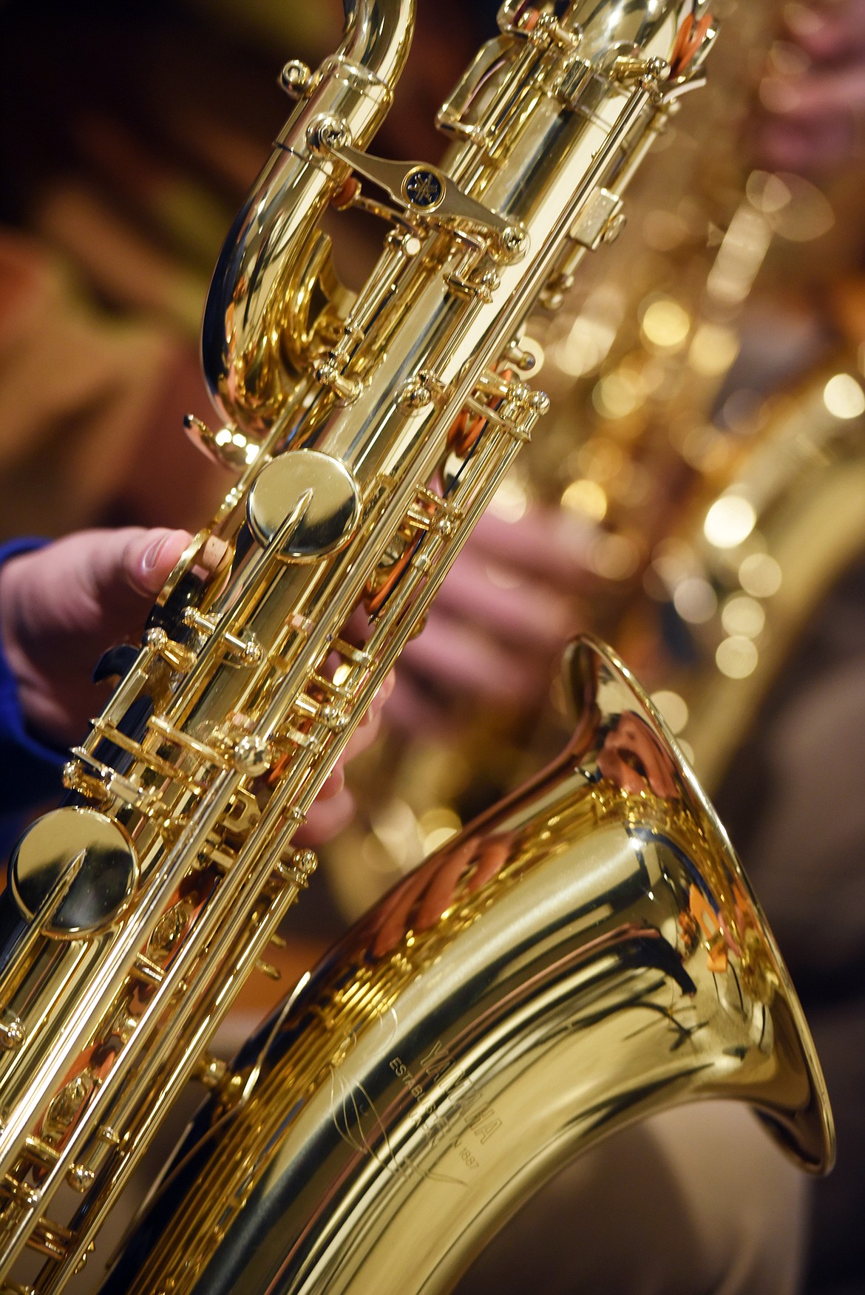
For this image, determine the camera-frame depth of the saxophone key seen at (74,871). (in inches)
approximately 21.1 in
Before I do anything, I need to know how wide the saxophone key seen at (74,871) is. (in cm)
approximately 4.9 cm
